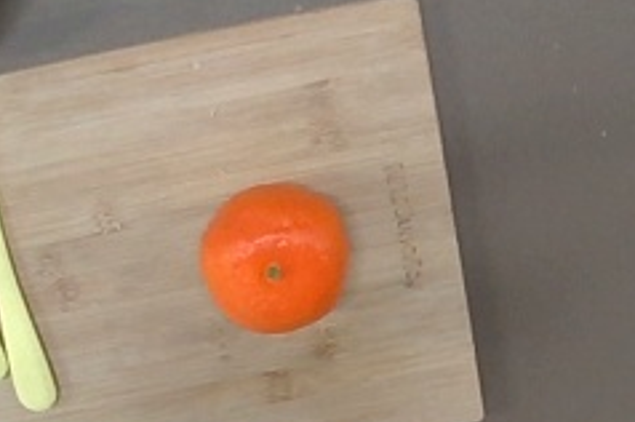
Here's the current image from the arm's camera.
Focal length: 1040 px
1. Which side edge, right or left, could the cutting board at (x=118, y=153) reach with the shorter sideways trip?
Left.
2. As a diptych made by cutting this image in two, which panel shows the part of the cutting board at (x=118, y=153), right or left?
Left.
